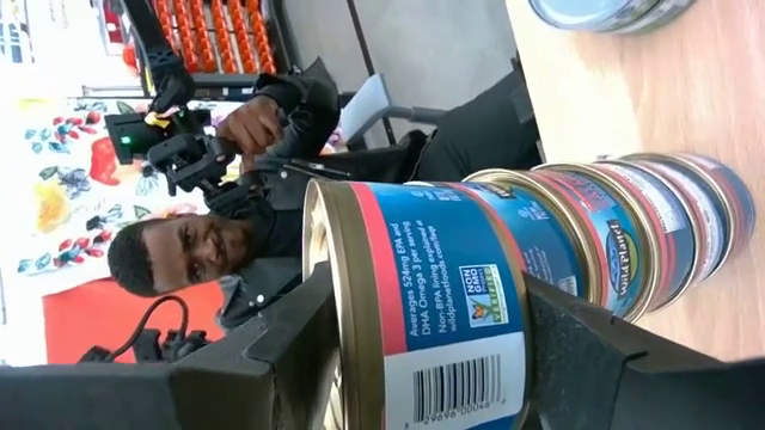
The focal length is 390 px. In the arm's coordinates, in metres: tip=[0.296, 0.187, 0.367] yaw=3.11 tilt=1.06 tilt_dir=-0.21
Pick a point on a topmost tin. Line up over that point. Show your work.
Topmost tin: pixel (417, 323)
Spot straight below the gripper: (730, 216)
Offset right in the picture ≈ 0.023 m (measured in the arm's xy plane; from this camera angle, the point appears left of the landing spot)
Offset up in the picture ≈ 0.003 m
Picture right, in the arm's axes = (cos(yaw), sin(yaw)) = (cos(3.11), sin(3.11)) = (-1.000, 0.032)
Picture up, in the arm's axes = (-sin(yaw), cos(yaw)) = (-0.032, -1.000)
Move = offset right × picture right + offset up × picture up = 0.023 × (-1.000, 0.032) + 0.003 × (-0.032, -1.000) = (-0.023, -0.002) m
Target = tip + move = (0.296, 0.187) + (-0.023, -0.002) = (0.273, 0.185) m
Length of the move = √((-0.023)² + (-0.002)²) = 0.023 m
Lined up to begin with (within 0.02 m)? 0.023 ≥ 0.02, so no
